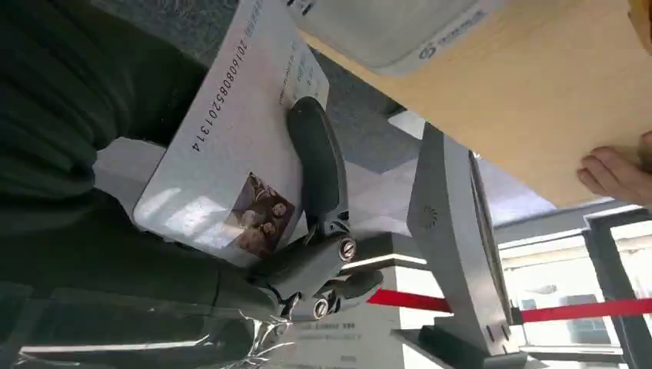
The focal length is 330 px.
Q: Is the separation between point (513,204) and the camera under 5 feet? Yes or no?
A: no
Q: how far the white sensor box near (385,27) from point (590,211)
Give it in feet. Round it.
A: 12 feet
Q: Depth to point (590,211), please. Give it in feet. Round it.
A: 10 feet
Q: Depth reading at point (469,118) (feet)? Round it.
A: 1 foot
